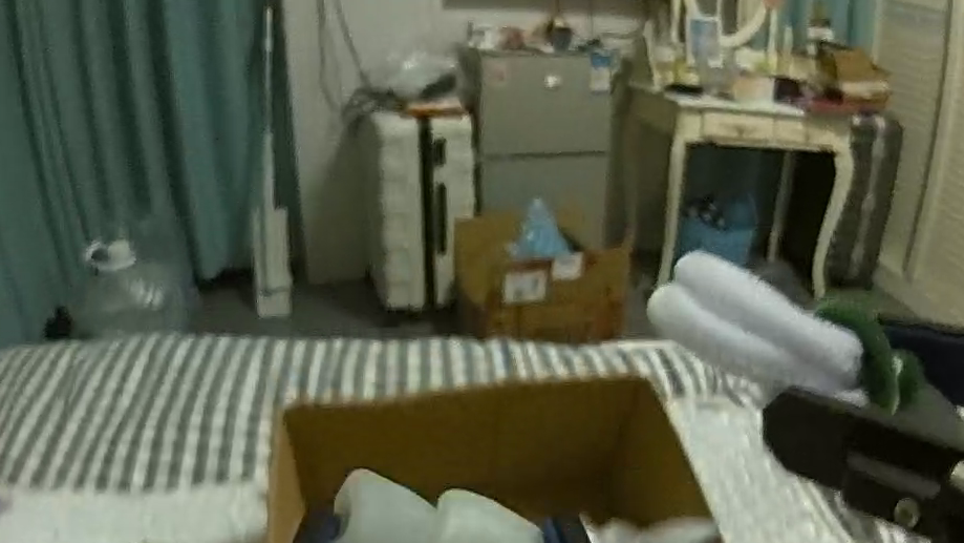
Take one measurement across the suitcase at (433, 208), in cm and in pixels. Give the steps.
True size: about 29.5 cm
Endpoints: (368, 212), (476, 207)
Apparent size = sqrt((476 - 368)^2 + (212 - 207)^2) = 108 px
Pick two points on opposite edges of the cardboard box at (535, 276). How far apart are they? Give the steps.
True size: about 45.8 cm
Endpoints: (456, 276), (628, 276)
Apparent size = 628 - 456 = 172 px
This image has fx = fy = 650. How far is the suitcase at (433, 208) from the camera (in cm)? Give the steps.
Distance from the camera = focal length * true size / apparent size = 650 * 29.5 / 108 = 177.5 cm
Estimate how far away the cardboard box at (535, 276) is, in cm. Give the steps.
Distance from the camera = focal length * true size / apparent size = 650 * 45.8 / 172 = 173.1 cm
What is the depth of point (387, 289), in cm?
185.5
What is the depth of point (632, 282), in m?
2.126
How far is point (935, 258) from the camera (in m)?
1.848
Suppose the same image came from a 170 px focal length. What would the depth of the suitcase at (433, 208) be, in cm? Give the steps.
Distance from the camera = focal length * true size / apparent size = 170 * 29.5 / 108 = 46.4 cm
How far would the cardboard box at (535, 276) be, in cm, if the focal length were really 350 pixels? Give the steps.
Distance from the camera = focal length * true size / apparent size = 350 * 45.8 / 172 = 93.2 cm
